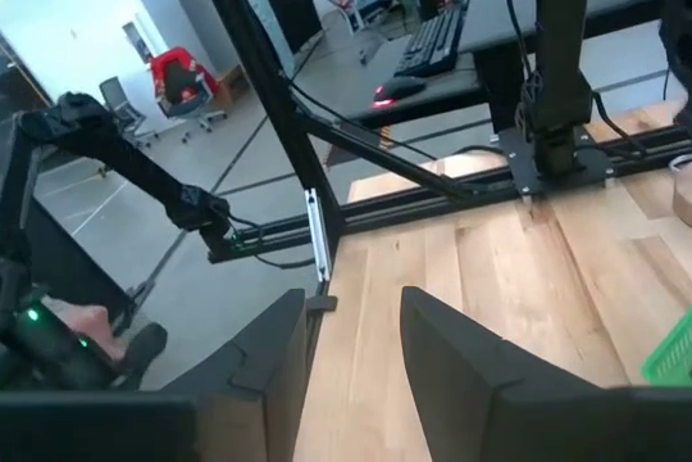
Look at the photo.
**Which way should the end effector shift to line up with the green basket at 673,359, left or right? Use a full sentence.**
The green basket lies to the gripper's right.

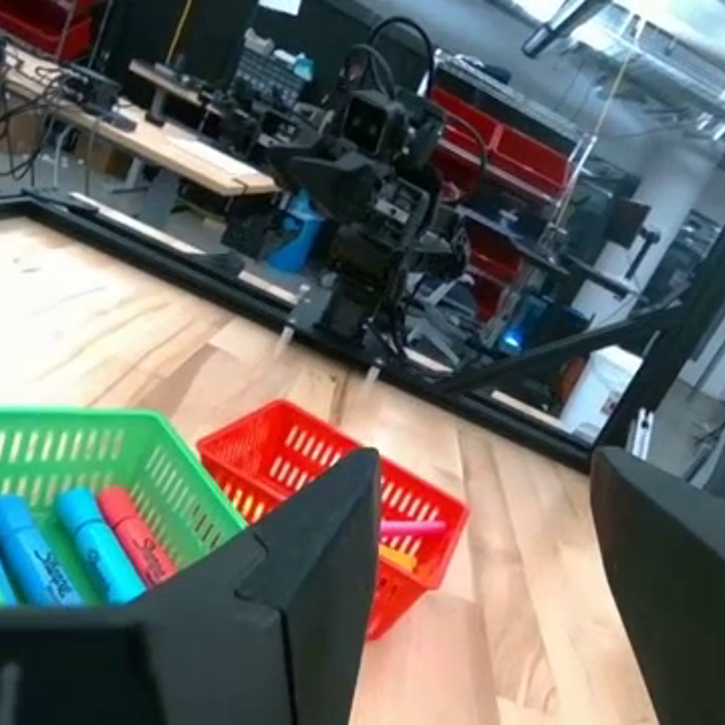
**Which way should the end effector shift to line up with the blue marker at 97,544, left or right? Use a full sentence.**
The blue marker at 97,544 lies to the gripper's left.

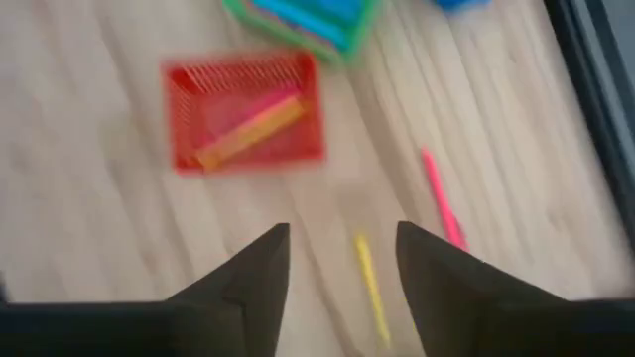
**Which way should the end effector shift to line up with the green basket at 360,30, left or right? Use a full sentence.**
The green basket at 360,30 lies to the gripper's right.

